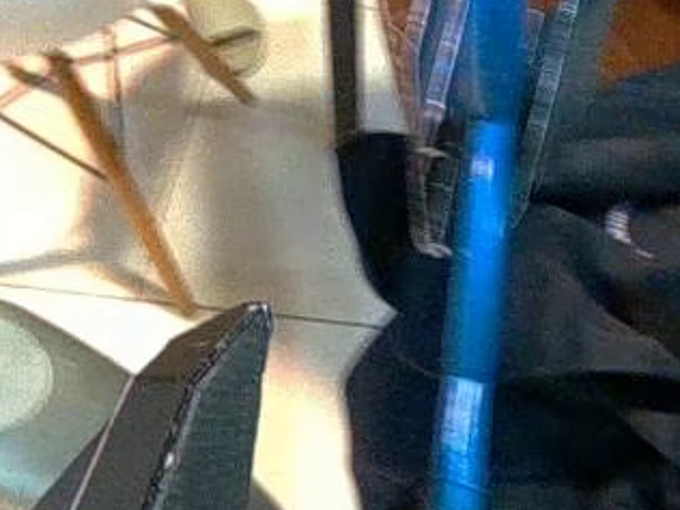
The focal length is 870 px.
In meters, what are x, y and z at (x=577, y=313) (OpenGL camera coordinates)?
(0.072, -0.018, -0.257)

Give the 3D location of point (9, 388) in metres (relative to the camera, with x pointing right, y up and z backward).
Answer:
(-0.143, -0.058, -0.408)

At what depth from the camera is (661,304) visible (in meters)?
0.254

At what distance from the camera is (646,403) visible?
0.246m

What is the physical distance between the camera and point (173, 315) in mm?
1139

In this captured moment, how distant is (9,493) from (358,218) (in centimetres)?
21.0

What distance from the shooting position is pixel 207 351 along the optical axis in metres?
0.094

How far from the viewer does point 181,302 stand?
1103 millimetres

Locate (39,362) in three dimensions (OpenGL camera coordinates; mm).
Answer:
(-134, -48, -418)

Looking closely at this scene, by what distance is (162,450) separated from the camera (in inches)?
3.19

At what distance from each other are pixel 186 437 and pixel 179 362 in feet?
0.044

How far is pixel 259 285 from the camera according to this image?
3.727ft

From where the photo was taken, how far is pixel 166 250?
1077 millimetres

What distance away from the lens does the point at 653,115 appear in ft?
1.030
